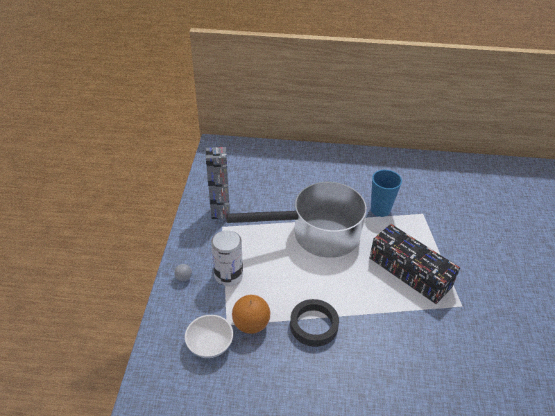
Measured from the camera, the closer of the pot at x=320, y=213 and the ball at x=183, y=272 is the ball.
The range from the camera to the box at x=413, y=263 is 1.18 metres.
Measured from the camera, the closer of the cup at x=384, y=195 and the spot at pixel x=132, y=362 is the spot at pixel x=132, y=362.
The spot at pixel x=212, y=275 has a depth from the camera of 1.24 metres.
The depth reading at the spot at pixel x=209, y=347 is 1.10 metres.
